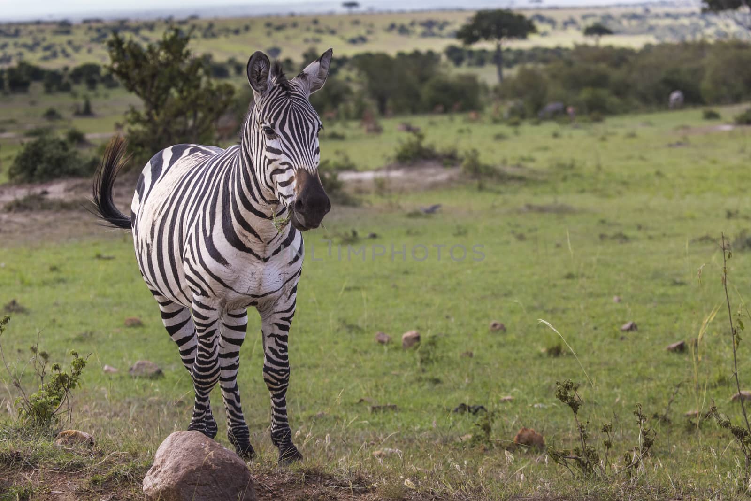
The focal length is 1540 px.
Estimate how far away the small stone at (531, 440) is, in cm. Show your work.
Edges: (514, 437), (545, 444)
Real size: about 20.2 cm
Size in pixels = sqrt((545 - 514)^2 + (444 - 437)^2) = 32 px
Distance from the camera = focal length * real size / size in pixels = 1540 * 20.2 / 32 = 972.1 cm
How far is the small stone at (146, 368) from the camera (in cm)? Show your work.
Edges: (129, 369), (163, 373)
Real size: about 28.7 cm
Size in pixels = sqrt((163 - 129)^2 + (373 - 369)^2) = 34 px
Distance from the camera = focal length * real size / size in pixels = 1540 * 28.7 / 34 = 1299.9 cm
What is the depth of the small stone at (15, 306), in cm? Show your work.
Edges: (3, 308), (28, 310)
Real size: about 25.8 cm
Size in pixels = sqrt((28 - 3)^2 + (310 - 308)^2) = 25 px
Distance from the camera = focal length * real size / size in pixels = 1540 * 25.8 / 25 = 1589.3 cm
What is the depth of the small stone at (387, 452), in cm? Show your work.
Edges: (372, 454), (401, 450)
Real size: about 16.8 cm
Size in pixels = sqrt((401 - 372)^2 + (454 - 450)^2) = 29 px
Distance from the camera = focal length * real size / size in pixels = 1540 * 16.8 / 29 = 892.1 cm
